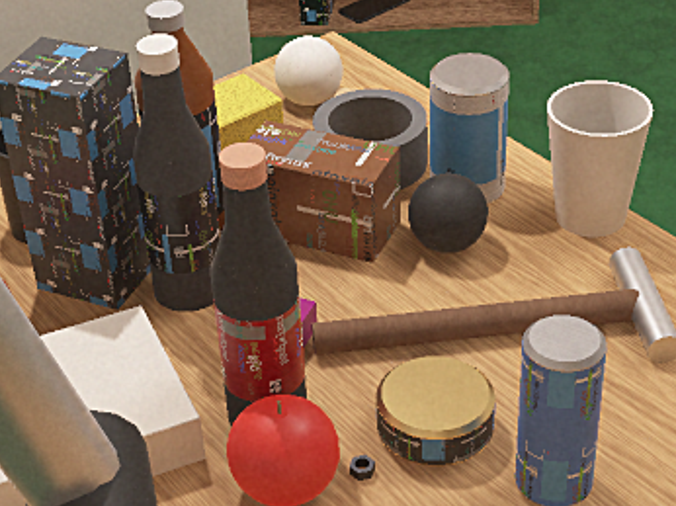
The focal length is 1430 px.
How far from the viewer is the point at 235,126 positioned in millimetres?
1320

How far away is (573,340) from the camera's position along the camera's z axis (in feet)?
2.992

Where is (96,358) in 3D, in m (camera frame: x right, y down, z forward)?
(-0.180, 0.079, 1.055)

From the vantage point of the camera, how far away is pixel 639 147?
1165 mm

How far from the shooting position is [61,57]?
108.6cm

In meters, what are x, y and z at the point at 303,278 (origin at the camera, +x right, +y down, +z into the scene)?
(-0.029, 0.021, 1.188)

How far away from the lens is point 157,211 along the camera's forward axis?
3.612 feet

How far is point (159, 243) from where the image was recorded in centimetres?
112.1

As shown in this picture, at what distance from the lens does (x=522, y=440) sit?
95.6cm

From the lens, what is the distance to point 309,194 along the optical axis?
46.57 inches

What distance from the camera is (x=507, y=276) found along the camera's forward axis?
117.9 centimetres
